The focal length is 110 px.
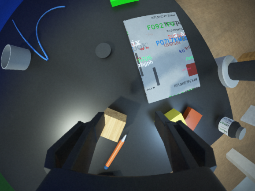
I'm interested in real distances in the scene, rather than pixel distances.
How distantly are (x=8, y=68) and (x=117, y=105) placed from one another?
31.5 cm

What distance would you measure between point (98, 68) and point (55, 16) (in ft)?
0.707

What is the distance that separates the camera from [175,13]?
0.199 m

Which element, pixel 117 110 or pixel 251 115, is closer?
pixel 117 110

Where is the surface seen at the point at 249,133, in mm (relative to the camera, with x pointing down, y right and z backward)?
(779, 2441, -1170)

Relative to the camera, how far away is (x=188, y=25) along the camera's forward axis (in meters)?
0.210

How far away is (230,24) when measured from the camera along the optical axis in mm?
952

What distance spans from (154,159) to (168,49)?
0.269m

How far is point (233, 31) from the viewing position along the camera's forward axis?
3.177 ft

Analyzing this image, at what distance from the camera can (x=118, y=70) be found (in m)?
0.230

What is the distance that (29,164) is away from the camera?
28.6cm

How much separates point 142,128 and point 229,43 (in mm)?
1802

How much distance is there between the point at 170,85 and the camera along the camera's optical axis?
222 millimetres

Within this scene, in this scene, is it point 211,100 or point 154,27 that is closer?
point 154,27

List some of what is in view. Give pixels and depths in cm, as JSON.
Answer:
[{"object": "cap", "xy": [103, 50], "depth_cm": 21.5}, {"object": "bottle", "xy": [230, 127], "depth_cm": 18.0}, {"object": "book", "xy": [162, 55], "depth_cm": 21.4}, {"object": "pen", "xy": [115, 152], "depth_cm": 24.4}, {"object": "block", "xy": [113, 124], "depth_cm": 19.8}, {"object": "mug", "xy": [15, 58], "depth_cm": 17.5}]

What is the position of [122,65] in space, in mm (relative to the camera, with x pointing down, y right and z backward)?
(-63, -11, -229)

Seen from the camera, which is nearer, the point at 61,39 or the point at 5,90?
the point at 61,39

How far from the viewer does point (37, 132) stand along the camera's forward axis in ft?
0.850
